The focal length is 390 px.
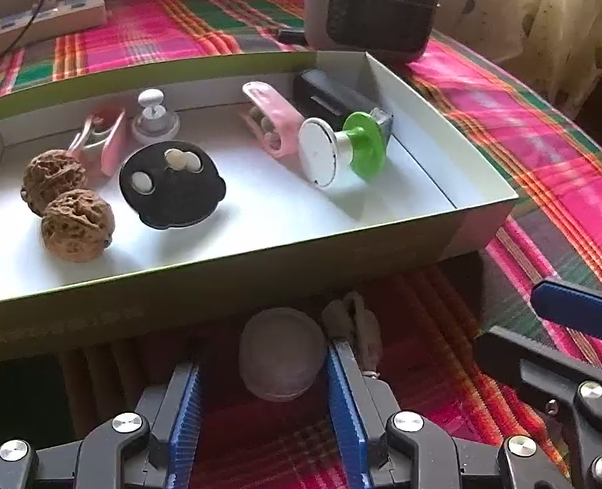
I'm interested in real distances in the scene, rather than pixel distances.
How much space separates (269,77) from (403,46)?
0.502 ft

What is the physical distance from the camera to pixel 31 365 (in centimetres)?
10.8

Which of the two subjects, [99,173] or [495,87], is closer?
[99,173]

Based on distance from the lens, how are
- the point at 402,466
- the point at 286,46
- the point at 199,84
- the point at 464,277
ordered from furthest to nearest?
the point at 286,46 > the point at 199,84 > the point at 464,277 > the point at 402,466

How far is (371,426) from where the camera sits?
0.261ft

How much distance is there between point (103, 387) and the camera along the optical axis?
0.363ft

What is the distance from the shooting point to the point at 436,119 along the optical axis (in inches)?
7.60

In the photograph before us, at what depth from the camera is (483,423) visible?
12.3 cm

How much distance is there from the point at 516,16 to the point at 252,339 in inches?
32.50

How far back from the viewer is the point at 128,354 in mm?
120

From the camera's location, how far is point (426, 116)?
0.200 meters

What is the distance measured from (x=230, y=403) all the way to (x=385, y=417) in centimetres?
5.5

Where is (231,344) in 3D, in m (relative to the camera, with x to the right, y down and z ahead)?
(-0.024, 0.035, 0.130)

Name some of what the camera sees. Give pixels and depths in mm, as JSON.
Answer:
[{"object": "pale round ball", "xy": [281, 362], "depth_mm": 114}, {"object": "white-and-green spool", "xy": [344, 145], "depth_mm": 171}, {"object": "white knob", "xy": [153, 116], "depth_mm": 178}, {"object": "black disc", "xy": [172, 186], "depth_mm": 151}, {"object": "dark case", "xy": [329, 94], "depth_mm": 205}, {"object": "green-sided shallow box", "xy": [165, 306], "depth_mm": 115}]

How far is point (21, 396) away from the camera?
0.101 meters

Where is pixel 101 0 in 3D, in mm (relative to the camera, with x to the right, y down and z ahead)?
(-212, -271, 323)

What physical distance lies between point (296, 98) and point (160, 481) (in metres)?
0.217

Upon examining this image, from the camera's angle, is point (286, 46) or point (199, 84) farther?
point (286, 46)
